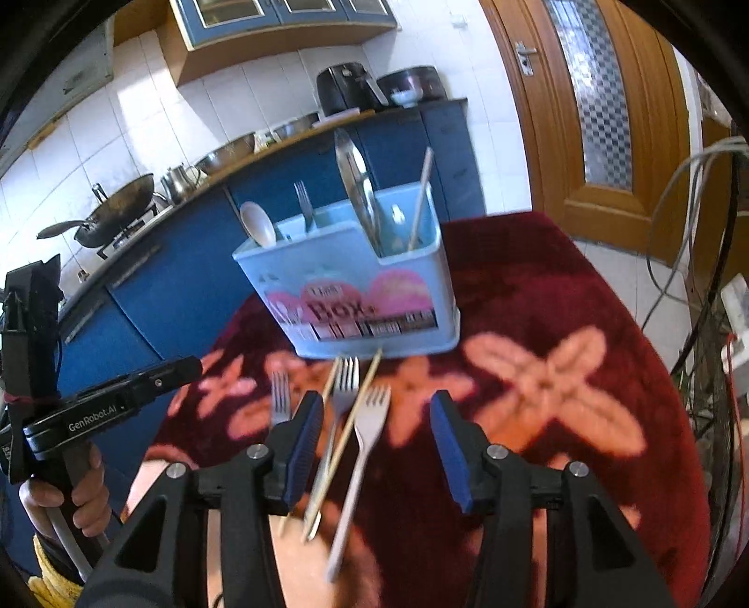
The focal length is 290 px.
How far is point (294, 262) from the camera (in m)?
0.231
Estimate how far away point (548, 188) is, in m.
1.149
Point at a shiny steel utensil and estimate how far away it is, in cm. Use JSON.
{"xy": [347, 379], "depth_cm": 27.2}
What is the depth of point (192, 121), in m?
0.767
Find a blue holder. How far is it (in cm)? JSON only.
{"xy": [336, 298], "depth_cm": 24.6}
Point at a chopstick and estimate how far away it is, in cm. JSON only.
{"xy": [378, 355], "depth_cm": 27.6}
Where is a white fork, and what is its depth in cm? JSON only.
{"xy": [373, 412], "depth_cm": 22.3}
